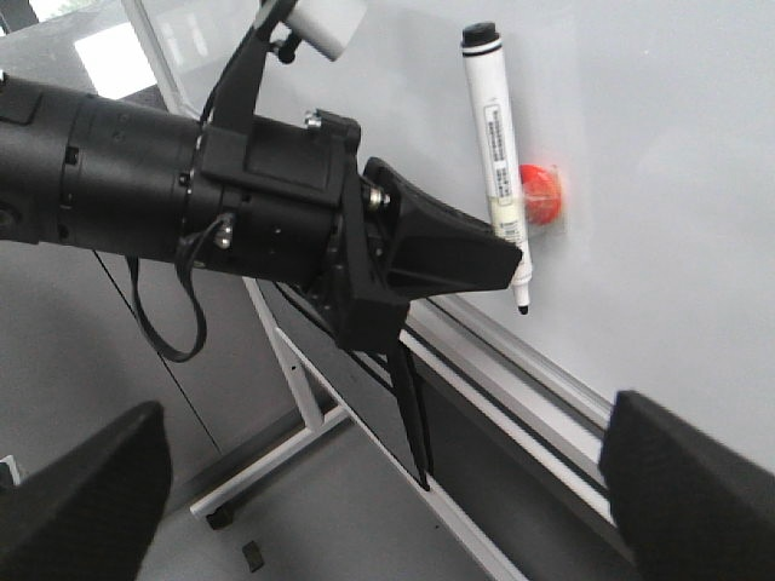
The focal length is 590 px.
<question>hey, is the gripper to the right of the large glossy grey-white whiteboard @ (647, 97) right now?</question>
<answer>Nope.</answer>
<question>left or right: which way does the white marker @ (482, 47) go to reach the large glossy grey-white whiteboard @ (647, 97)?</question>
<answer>right</answer>
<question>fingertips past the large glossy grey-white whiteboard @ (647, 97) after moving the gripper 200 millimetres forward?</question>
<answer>Yep.</answer>
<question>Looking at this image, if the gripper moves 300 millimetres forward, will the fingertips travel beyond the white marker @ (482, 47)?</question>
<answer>Yep.</answer>
